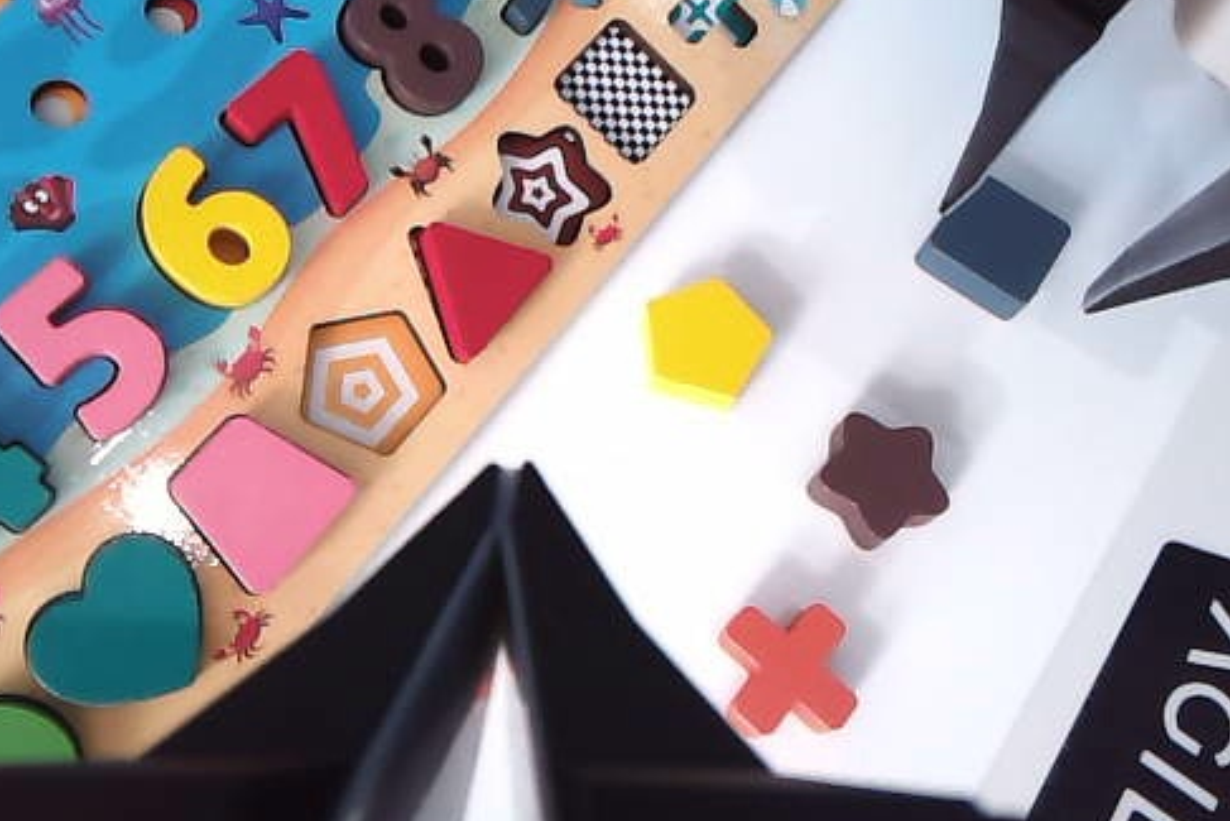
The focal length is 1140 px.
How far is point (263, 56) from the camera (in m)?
0.295
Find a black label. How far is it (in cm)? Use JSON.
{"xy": [1216, 728], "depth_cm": 29.1}
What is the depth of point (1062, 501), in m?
0.315
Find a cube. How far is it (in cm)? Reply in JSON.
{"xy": [993, 241], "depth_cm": 33.6}
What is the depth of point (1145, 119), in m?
0.375
